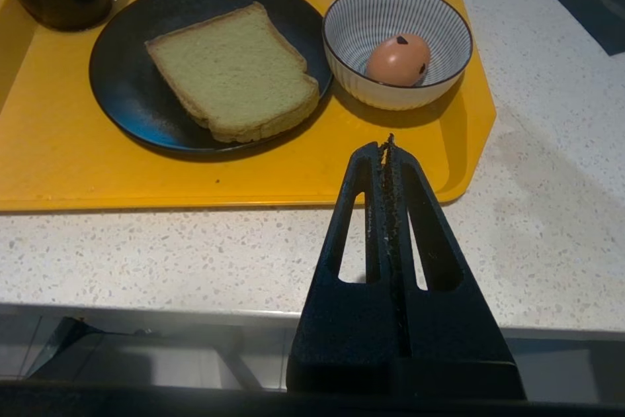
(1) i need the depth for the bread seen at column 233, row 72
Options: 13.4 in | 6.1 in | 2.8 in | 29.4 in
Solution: 13.4 in
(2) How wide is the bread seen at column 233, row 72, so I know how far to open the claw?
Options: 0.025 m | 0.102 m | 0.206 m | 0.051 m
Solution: 0.102 m
